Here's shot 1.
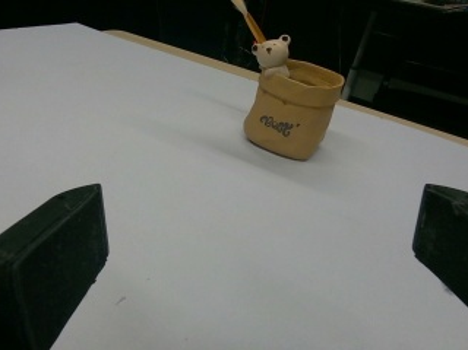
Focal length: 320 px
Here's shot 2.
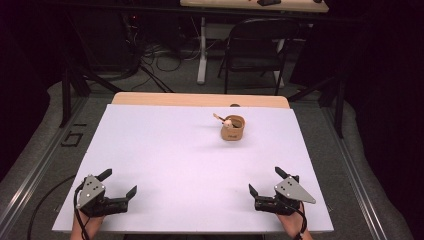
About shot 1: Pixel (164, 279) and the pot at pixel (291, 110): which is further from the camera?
pot at pixel (291, 110)
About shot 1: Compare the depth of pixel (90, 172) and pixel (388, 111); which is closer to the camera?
pixel (90, 172)
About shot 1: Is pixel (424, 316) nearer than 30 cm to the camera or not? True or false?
True
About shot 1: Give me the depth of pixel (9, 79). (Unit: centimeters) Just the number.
38.1
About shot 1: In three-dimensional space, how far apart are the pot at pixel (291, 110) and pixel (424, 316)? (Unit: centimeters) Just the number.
18.4
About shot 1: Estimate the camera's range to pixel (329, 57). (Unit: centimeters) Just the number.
186.7
